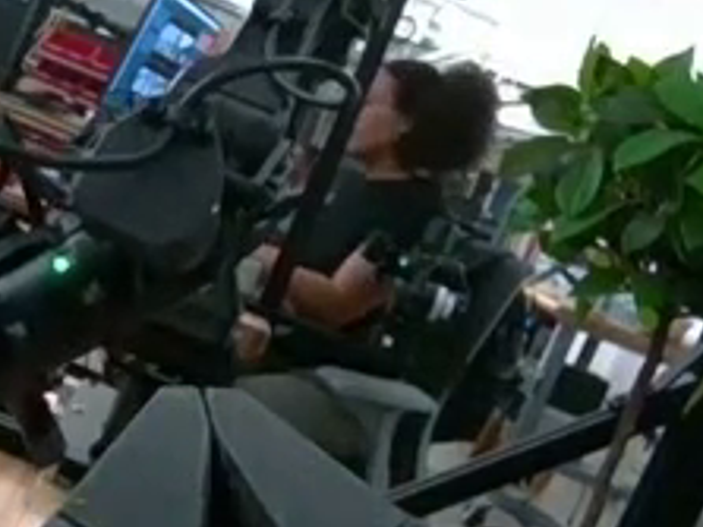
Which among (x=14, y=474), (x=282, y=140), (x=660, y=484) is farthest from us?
(x=660, y=484)

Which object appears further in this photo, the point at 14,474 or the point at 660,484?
the point at 660,484

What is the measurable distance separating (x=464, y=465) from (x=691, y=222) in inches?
11.28

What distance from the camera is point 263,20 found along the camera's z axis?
0.623 meters

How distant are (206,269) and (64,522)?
43.9cm

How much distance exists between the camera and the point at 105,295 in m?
0.482

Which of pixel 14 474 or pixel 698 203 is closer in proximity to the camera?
pixel 698 203

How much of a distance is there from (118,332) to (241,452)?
429 millimetres

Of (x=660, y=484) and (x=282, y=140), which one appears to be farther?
(x=660, y=484)

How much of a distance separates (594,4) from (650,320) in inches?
166.53

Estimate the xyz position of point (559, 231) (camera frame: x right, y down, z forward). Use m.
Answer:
(0.114, -0.018, 0.622)

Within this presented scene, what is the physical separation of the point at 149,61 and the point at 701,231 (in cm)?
262.8

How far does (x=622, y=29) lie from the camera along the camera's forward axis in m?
4.657

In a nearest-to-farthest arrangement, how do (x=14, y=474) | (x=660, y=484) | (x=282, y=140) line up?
(x=282, y=140), (x=14, y=474), (x=660, y=484)

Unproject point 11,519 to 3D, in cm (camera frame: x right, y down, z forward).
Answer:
(-21.5, 16.4, 62.3)

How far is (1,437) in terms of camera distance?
727 mm

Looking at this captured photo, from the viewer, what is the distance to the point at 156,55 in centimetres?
301.2

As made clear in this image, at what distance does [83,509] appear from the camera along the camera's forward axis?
73 mm

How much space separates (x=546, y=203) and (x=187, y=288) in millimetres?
234

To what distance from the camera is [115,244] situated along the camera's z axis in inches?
17.32

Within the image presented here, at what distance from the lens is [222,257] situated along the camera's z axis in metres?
0.512

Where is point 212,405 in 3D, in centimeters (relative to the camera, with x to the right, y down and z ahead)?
(-1.4, 1.4, 9.9)

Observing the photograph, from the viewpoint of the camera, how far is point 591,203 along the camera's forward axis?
612 mm
